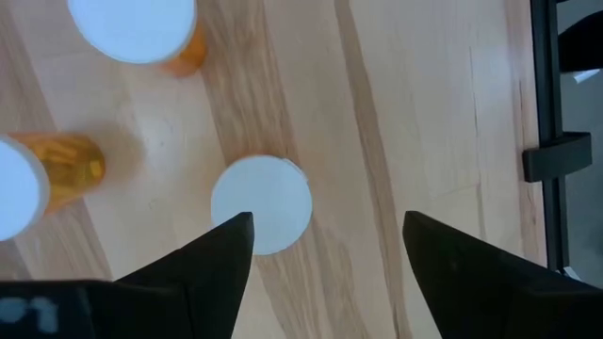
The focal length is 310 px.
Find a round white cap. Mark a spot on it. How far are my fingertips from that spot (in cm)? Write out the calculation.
Where the fingertips would meet: at (332, 225), depth ≈ 11.0 cm
Round white cap: at (138, 29), depth ≈ 11.5 cm
Ahead = object depth - fingertip depth = 11.5 - 11.0 = 0.5 cm
Right of the fingertips ≈ -7.3 cm
Down from the fingertips ≈ -7.4 cm
Straight-line distance = √(ahead² + right² + down²) = √(0.5² + (-7.3)² + (-7.4)²) = 10.4 cm
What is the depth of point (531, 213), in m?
0.244
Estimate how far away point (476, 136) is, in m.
0.223
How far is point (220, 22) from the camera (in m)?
0.180
